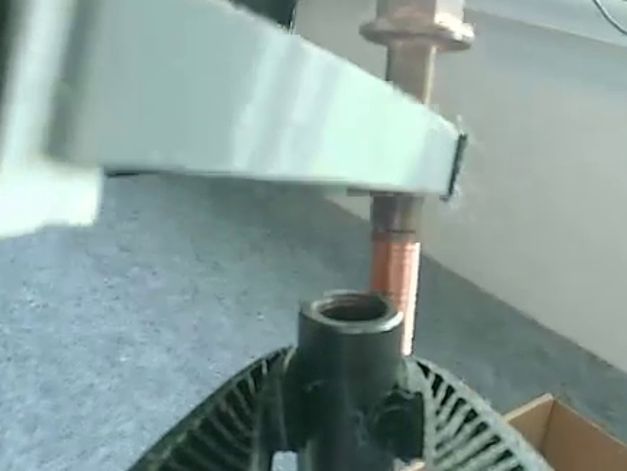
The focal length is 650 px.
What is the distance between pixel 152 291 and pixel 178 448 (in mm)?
430

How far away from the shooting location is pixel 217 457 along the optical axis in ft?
0.311

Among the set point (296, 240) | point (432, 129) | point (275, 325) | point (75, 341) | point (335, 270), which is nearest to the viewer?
point (432, 129)

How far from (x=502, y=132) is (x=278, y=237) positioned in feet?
0.775

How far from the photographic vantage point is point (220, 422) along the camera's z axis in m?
0.102

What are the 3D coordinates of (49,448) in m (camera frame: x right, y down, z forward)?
(-0.133, 0.109, 0.349)

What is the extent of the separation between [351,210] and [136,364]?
14.40 inches

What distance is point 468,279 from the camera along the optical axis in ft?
1.998

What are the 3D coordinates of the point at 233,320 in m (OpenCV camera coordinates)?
(-0.059, 0.062, 0.490)

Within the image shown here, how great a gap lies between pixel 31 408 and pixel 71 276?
0.518 feet

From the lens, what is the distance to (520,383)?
1.508ft

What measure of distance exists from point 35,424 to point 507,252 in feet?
1.277

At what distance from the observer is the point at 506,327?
0.534 metres

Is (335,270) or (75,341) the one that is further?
(335,270)

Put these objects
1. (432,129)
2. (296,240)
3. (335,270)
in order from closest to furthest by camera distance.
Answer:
(432,129), (335,270), (296,240)

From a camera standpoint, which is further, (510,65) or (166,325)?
(510,65)

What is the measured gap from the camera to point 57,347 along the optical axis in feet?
1.419

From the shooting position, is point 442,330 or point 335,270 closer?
point 442,330

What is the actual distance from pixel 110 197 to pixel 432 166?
60.5 cm

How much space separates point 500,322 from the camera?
0.541 metres

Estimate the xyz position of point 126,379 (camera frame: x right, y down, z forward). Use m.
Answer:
(-0.112, 0.087, 0.410)

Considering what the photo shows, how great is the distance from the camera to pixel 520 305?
565 mm

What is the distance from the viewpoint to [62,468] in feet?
1.110
